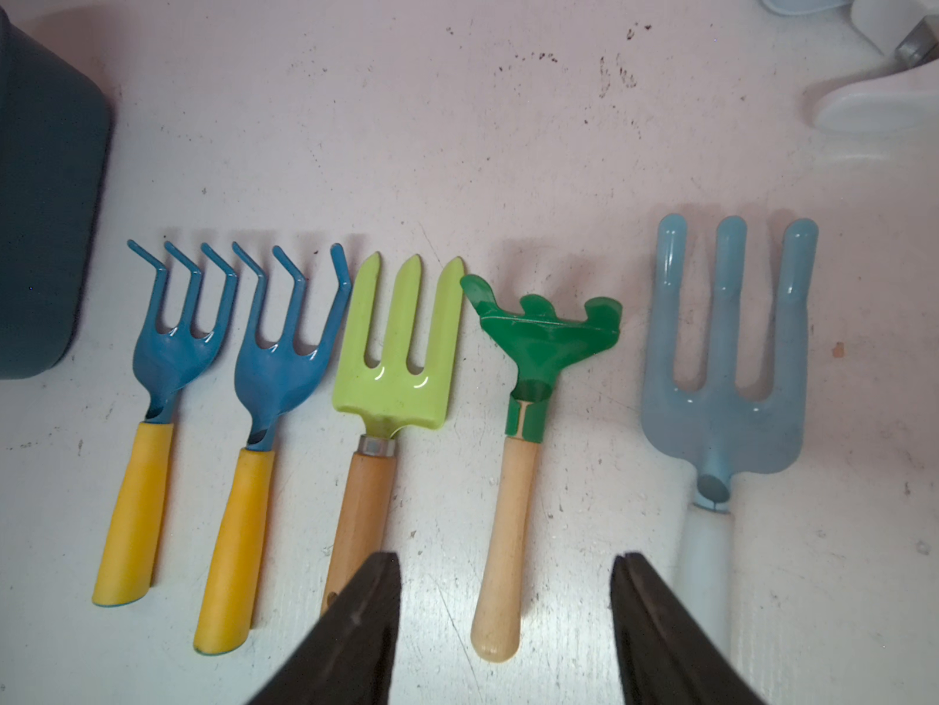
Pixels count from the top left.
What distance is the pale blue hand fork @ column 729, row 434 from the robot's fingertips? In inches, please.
~4.7 in.
